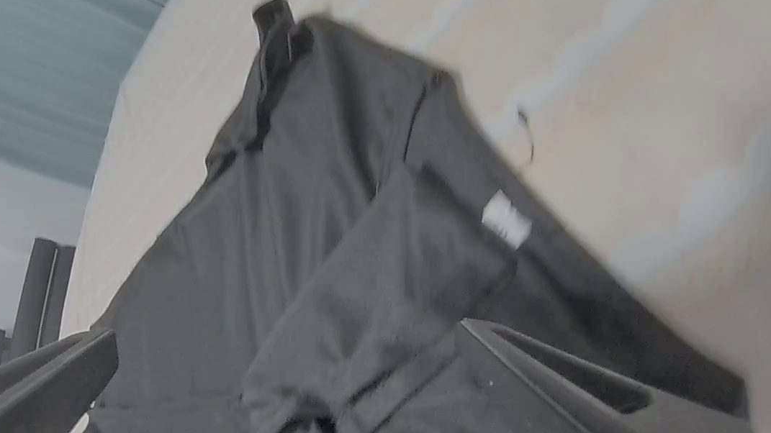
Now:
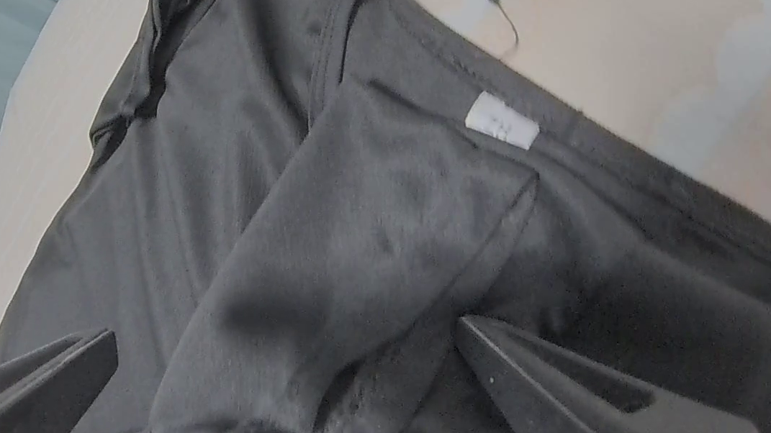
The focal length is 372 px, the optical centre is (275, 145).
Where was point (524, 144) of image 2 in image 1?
[517, 242]
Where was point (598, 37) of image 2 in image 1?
[592, 163]
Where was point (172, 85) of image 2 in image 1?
[275, 129]
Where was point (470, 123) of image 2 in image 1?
[485, 215]
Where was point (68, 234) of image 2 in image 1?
[183, 236]
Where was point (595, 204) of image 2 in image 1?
[550, 293]
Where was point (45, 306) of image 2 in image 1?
[157, 290]
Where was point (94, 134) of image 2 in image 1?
[209, 159]
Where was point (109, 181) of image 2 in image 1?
[220, 198]
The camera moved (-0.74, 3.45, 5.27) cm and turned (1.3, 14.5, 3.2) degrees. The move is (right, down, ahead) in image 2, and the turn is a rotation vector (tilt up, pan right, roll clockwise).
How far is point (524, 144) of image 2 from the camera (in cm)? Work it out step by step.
In image 1: (517, 242)
Lens distortion: too large to triangulate
Estimated depth: about 8.8 cm
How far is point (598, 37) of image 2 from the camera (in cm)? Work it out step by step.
In image 1: (592, 163)
Lens distortion: too large to triangulate
Estimated depth: about 8.2 cm
